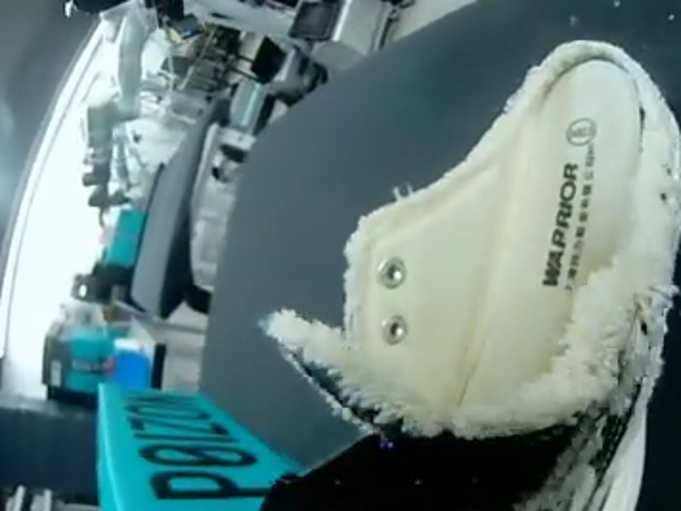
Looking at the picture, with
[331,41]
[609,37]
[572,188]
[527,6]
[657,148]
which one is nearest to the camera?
[657,148]

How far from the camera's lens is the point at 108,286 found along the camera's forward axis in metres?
4.512

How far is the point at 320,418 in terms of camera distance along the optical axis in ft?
0.964

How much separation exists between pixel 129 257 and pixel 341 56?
1.787 m

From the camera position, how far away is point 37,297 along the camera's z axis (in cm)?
404.8

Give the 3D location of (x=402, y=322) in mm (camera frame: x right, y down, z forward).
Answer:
(18, 20, 117)

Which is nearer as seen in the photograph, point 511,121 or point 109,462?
point 511,121

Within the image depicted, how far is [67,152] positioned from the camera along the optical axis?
4270 mm

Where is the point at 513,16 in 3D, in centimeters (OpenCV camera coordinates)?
(11.5, -17.4, 23.2)

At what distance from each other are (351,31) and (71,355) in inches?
74.31

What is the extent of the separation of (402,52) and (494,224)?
10.78 inches

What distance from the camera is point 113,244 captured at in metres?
2.367

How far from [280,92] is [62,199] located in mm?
3819

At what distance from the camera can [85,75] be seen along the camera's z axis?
4307 millimetres

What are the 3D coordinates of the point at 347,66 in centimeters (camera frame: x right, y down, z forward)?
(1.3, -93.3, 184.2)

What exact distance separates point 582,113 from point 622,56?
3.2cm

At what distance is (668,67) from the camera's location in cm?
13.5

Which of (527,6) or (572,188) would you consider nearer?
(572,188)

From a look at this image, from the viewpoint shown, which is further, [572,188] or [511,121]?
[511,121]

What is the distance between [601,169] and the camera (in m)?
0.110

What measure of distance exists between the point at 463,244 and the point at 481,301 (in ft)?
0.062

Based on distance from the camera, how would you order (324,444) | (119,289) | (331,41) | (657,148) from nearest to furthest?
(657,148) → (324,444) → (331,41) → (119,289)

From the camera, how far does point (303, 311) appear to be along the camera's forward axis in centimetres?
35.3
